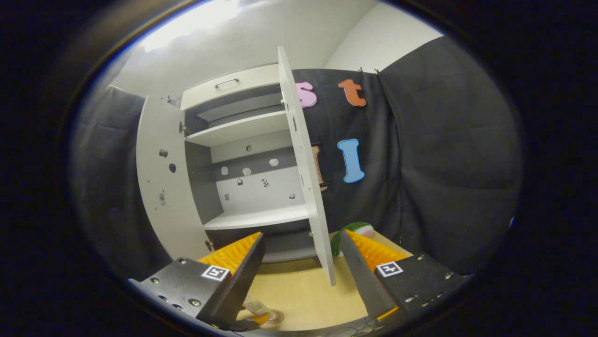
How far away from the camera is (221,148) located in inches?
31.04

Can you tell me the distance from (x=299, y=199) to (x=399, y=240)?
3.512 ft

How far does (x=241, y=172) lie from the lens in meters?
0.805

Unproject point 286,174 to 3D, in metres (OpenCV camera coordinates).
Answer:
(-0.073, 0.015, 0.822)

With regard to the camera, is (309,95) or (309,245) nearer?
(309,245)

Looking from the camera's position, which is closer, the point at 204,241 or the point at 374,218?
the point at 204,241

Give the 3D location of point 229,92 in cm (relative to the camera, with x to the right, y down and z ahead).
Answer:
(-30.4, -38.5, 50.9)

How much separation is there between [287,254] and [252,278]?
644 millimetres

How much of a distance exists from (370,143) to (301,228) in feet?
2.584

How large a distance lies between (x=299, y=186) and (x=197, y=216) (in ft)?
1.819

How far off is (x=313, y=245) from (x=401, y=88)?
1.357 m

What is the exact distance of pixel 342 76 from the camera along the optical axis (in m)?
0.931

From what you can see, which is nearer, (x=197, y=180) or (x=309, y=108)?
(x=197, y=180)

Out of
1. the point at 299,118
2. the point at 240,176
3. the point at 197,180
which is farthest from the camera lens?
the point at 240,176

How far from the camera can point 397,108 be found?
0.891 meters

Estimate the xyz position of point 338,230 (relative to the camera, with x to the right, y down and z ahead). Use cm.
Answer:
(27.4, 47.0, 97.5)

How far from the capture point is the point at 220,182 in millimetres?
795

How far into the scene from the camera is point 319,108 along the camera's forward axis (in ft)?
2.964

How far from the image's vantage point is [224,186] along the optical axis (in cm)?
79.9

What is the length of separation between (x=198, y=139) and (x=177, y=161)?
18.8cm

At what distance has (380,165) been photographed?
94.2cm

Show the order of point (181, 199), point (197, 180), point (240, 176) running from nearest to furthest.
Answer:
point (181, 199) → point (197, 180) → point (240, 176)

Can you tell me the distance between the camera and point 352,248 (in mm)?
105
